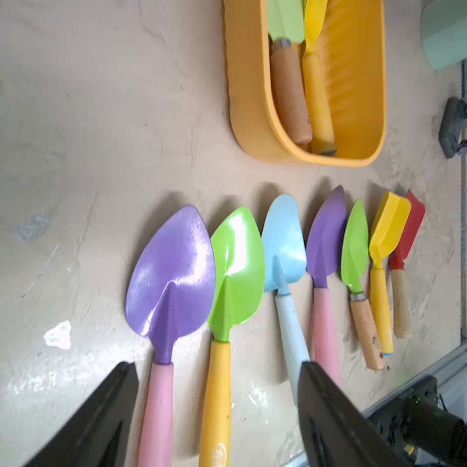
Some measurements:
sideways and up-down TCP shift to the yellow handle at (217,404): Left 0.1 centimetres, down 13.4 centimetres.
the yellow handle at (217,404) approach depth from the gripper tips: 6.9 centimetres.
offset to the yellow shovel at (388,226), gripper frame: Right 23.1 centimetres, down 7.2 centimetres, forward 25.5 centimetres.
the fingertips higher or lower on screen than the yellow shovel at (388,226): Lower.
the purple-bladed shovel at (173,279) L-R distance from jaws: Left 3.5 centimetres.
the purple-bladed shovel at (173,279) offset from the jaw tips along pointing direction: 10.0 centimetres.
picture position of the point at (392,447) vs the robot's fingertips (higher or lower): Lower.
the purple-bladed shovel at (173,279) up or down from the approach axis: Down.
